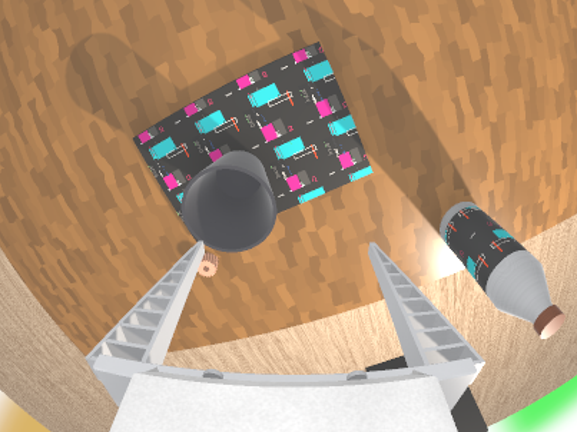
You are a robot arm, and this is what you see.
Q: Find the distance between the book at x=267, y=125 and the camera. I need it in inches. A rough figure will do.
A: 12 inches
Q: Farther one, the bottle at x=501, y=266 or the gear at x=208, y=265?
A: the gear
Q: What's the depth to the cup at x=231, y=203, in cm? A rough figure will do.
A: 31 centimetres
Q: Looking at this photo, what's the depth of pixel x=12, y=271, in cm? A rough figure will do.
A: 151 centimetres
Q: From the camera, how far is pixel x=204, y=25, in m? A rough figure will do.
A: 0.26 metres
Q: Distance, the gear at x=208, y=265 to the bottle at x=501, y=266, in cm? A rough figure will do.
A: 32 centimetres
